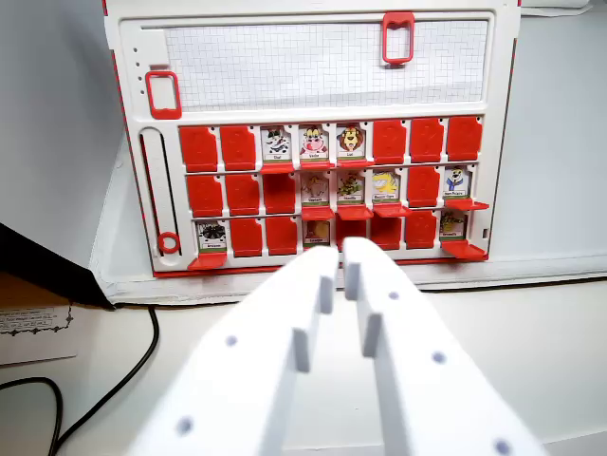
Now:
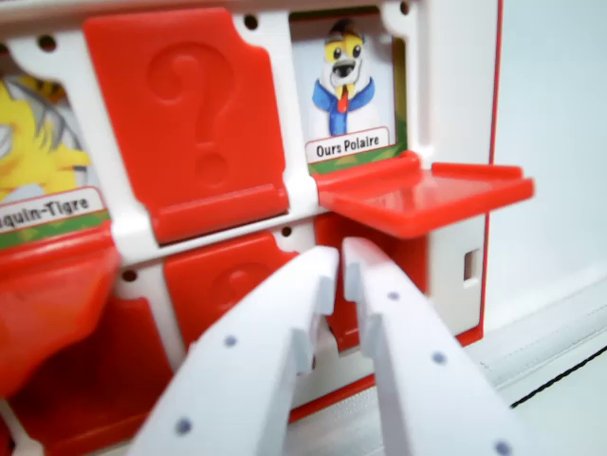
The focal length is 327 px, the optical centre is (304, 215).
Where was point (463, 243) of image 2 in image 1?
[483, 225]
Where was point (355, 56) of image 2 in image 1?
[459, 173]
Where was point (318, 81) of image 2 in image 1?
[448, 177]
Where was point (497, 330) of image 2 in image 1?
[496, 262]
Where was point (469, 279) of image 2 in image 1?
[485, 238]
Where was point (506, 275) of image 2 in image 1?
[503, 245]
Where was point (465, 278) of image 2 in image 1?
[483, 237]
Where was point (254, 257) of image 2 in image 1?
[425, 215]
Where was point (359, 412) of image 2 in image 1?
[442, 269]
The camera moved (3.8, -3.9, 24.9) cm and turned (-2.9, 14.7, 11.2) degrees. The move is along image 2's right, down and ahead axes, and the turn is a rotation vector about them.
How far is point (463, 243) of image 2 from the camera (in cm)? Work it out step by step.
Match in image 1: (483, 225)
Lens distortion: small
Corrected for the turn = (483, 225) rotated by (2.9, -14.7, -11.2) degrees = (383, 184)
Shift in x = 383 - 463 = -80 px
Pixels from centre = 383 - 304 = 79 px
Depth = (focal length * move right - pixels from centre * move ahead) / shift = (327 * 3.8 - 79 * 24.9) / (-80) = (1242.6 - 1967.1) / (-80) = -724.5 / (-80) = 9.1 cm
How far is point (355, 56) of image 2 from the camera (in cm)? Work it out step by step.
Match in image 1: (459, 173)
Lens distortion: small
Corrected for the turn = (459, 173) rotated by (2.9, -14.7, -11.2) degrees = (355, 140)
Shift in y = 140 - 56 = 84 px
Pixels from centre = 140 - 215 = -75 px
Depth = (focal length * move down - pixels from centre * move ahead) / shift = (327 * (-3.9) - (-75) * 24.9) / 84 = (-1275.3 - (-1867.5)) / 84 = 592.2 / 84 = 7.1 cm
